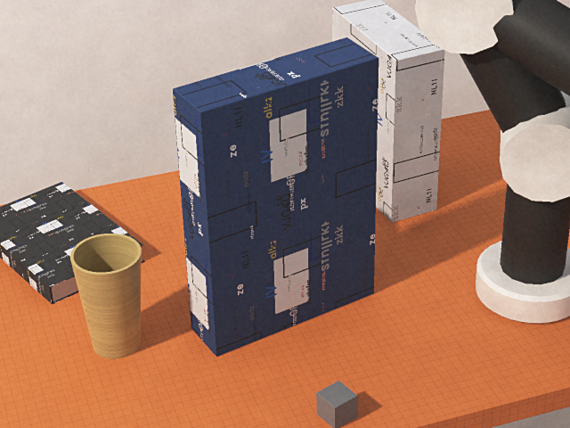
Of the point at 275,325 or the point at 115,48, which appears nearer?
the point at 275,325

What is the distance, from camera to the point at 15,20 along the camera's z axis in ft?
5.128

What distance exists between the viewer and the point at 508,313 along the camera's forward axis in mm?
1311

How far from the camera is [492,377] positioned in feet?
4.080

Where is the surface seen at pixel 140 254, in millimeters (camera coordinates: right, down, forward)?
(-140, 39, 1234)

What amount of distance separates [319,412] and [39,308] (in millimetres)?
340

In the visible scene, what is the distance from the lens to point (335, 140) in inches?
48.23

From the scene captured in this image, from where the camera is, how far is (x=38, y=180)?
1690mm

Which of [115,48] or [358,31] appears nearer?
[358,31]

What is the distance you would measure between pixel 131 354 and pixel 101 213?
23.1 cm

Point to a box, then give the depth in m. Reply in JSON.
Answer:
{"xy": [401, 105], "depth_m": 1.389}

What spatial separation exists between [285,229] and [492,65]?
0.827 feet

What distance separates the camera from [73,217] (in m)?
1.453

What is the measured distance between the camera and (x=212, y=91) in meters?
1.155

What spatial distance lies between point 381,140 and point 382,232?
105mm

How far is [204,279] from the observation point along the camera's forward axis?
1.241 metres

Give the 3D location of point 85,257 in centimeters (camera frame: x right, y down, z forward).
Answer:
(-19.7, 4.3, 126.0)
